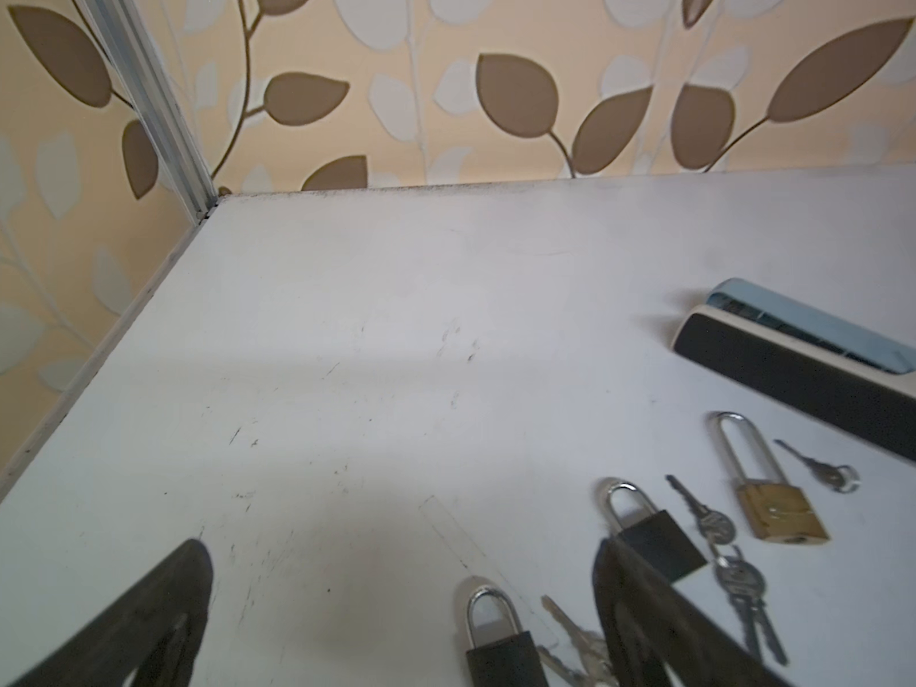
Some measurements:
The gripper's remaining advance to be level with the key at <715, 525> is 8.1 centimetres.
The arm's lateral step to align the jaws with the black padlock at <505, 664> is 4.8 centimetres right.
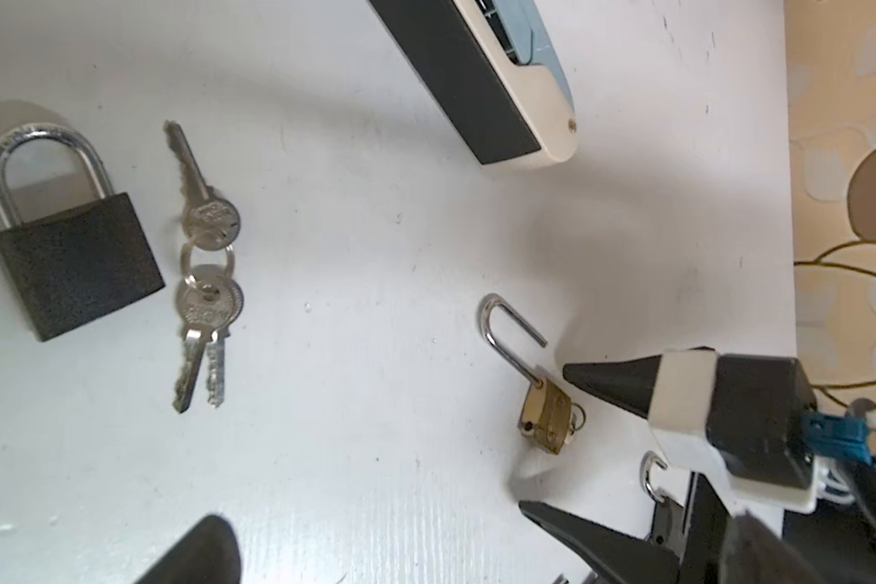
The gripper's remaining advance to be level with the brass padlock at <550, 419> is 16.0 centimetres.
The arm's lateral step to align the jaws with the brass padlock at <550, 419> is 3.7 centimetres right.
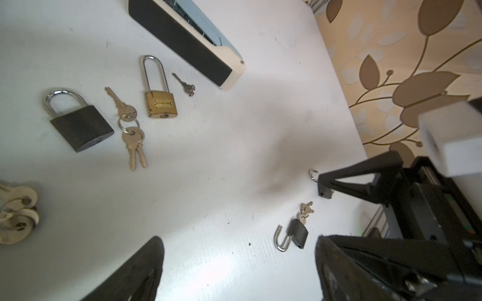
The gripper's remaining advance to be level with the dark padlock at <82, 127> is 7.7 centimetres.
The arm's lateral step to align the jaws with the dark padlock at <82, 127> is 13.3 centimetres left.
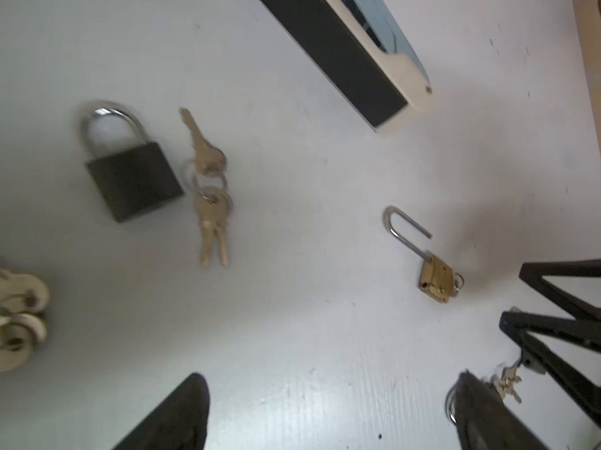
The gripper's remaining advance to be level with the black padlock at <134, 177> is 7.4 centimetres.
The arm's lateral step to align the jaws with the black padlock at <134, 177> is 9.3 centimetres left.
